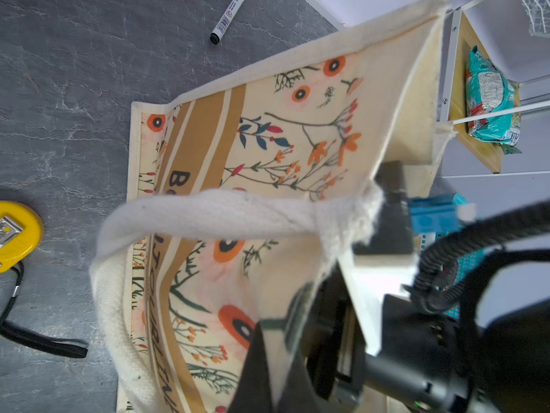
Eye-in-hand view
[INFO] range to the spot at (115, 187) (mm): 278
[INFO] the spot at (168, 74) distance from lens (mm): 307
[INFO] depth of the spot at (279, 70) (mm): 142
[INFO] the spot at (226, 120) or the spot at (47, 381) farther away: spot at (47, 381)
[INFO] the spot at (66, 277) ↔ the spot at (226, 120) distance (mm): 257
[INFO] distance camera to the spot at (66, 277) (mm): 257
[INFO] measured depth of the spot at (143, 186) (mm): 294
